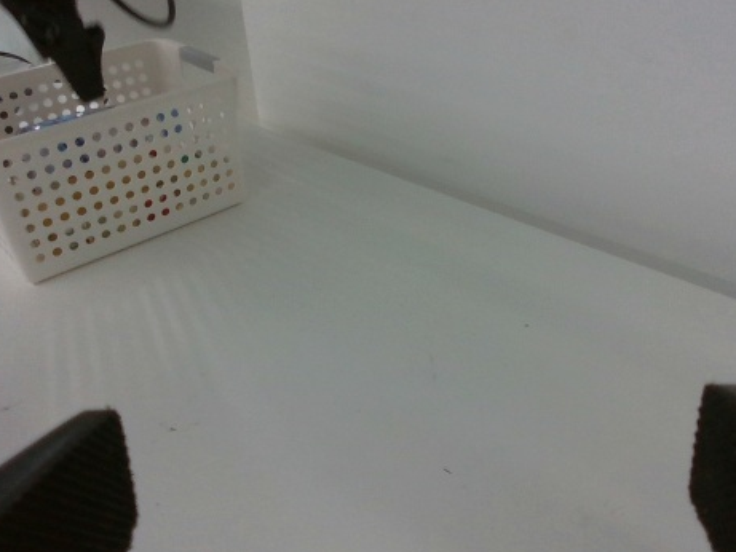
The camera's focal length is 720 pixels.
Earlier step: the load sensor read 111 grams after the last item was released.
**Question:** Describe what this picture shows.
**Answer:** A white plastic basket with round holes stands on a white surface beside a plain white wall, with dark gripper parts at the edges of the view.

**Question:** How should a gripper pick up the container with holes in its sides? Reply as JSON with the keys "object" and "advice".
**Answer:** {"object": "white plastic basket", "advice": "Grip it firmly by the rim, lift slowly and keep it level so that nothing inside spills."}

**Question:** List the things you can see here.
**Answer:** Basket, white surface, white wall, dark gripper parts

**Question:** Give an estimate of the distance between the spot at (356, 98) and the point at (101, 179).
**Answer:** About 314 millimetres

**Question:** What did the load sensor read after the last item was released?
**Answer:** The load sensor read 111 grams.

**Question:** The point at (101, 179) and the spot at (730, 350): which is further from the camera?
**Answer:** The point at (101, 179)

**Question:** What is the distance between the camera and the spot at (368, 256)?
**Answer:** About 667 millimetres

